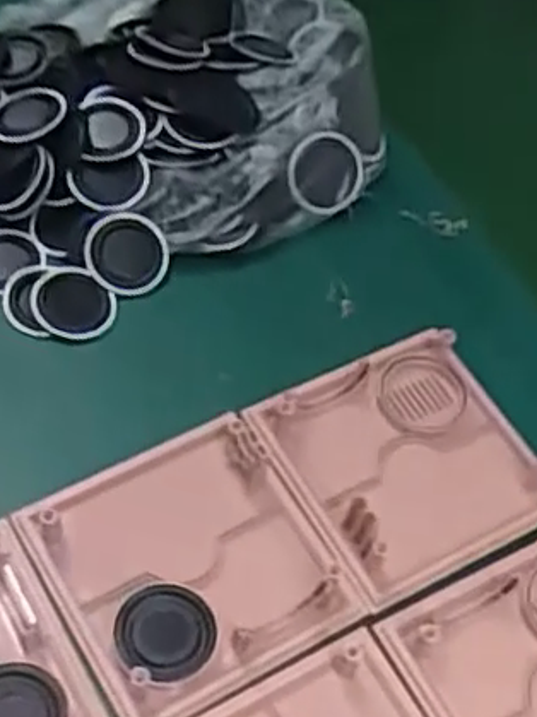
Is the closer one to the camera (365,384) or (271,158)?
(365,384)

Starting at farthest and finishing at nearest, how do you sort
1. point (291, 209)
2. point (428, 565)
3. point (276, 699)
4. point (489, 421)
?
point (291, 209), point (489, 421), point (428, 565), point (276, 699)

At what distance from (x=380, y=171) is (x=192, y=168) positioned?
0.354 feet

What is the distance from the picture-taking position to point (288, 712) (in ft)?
1.240

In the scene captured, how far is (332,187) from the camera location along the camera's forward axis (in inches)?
21.34

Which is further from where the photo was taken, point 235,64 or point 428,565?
point 235,64

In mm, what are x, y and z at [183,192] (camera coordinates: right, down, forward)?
(-41, -80, 510)

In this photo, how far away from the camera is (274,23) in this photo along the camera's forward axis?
60.7 cm

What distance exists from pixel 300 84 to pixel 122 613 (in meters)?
0.304

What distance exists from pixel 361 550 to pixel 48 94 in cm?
27.3

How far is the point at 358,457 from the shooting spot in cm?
45.9

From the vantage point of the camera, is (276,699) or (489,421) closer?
(276,699)

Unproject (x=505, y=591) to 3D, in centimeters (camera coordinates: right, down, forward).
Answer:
(9.7, 9.5, 41.4)

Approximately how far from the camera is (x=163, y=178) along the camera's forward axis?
51.5 cm

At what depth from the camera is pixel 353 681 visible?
1.283ft

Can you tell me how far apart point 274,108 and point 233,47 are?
1.86 inches

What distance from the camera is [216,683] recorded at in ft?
1.252

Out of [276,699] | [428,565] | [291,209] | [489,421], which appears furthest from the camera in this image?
[291,209]

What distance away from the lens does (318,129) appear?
536 millimetres

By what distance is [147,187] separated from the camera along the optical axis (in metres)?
0.511

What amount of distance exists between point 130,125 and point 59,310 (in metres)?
0.104

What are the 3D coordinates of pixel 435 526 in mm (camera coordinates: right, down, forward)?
(72, 72, 440)

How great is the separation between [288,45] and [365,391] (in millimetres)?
214
